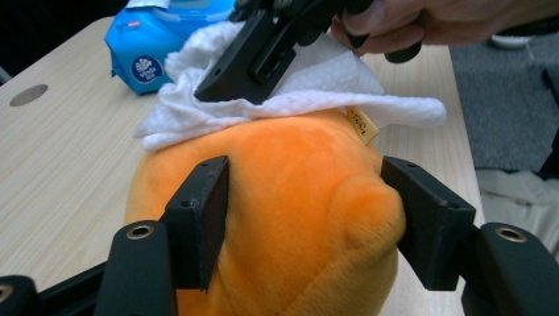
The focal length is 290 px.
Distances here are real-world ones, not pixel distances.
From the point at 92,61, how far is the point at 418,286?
1.617 ft

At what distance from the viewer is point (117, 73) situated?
30.8 centimetres

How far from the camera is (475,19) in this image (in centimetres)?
15.9

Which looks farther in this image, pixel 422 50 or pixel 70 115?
pixel 70 115

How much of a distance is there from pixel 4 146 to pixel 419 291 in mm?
417

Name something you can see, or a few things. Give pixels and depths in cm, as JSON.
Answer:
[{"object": "wipe", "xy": [317, 92], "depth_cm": 11.3}, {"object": "plush", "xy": [297, 171], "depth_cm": 9.6}]

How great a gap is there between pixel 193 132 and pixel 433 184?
0.086m

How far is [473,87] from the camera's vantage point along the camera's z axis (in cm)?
115.0

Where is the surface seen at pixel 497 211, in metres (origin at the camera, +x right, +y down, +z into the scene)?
(0.230, 0.056, 0.299)

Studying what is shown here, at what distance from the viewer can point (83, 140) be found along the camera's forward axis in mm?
294

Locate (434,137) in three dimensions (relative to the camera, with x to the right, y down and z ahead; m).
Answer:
(0.117, -0.016, 0.215)

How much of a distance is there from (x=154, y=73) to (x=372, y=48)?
23.2cm

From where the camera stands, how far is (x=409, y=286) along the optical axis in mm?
152

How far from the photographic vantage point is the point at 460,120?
0.734ft

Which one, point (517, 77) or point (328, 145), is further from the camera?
point (517, 77)

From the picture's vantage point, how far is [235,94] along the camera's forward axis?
0.351 feet

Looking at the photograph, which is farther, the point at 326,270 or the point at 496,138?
the point at 496,138

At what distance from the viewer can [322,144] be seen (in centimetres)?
10.3
